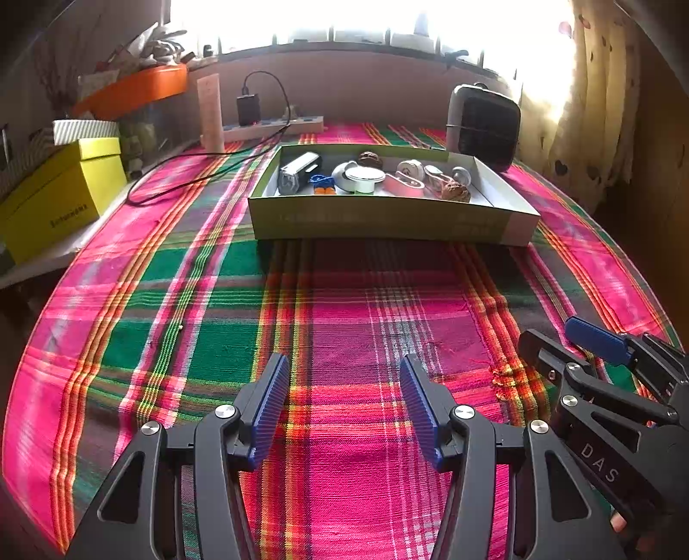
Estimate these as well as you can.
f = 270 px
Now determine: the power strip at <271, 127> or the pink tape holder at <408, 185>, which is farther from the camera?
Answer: the power strip
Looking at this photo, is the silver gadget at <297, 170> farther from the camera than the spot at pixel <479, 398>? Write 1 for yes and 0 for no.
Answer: 1
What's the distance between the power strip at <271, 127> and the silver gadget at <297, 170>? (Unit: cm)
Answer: roughly 29.4 centimeters
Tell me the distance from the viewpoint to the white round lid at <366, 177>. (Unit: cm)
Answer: roughly 20.3 centimeters
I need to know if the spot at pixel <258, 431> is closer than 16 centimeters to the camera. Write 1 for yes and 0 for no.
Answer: 1
